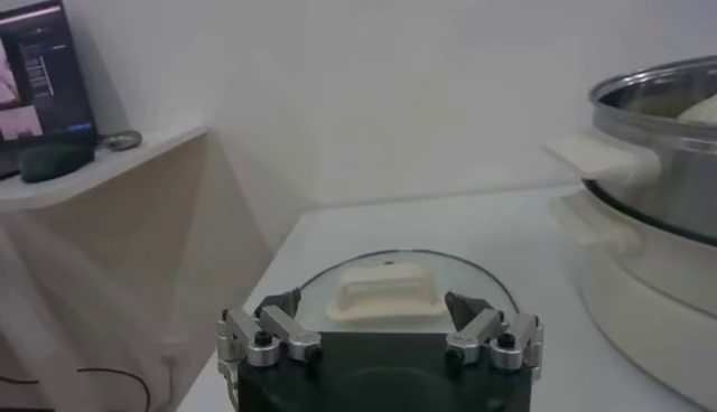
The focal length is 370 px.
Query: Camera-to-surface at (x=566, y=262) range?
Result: 0.459 m
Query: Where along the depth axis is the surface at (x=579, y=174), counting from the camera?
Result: 0.256 m
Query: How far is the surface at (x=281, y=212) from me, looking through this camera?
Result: 0.777 m
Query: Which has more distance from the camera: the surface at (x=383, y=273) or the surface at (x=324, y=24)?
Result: The surface at (x=324, y=24)
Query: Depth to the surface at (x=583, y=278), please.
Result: 0.392 m
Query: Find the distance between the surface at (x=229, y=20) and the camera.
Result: 0.646 m
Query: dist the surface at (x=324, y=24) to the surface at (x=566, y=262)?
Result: 0.521 m
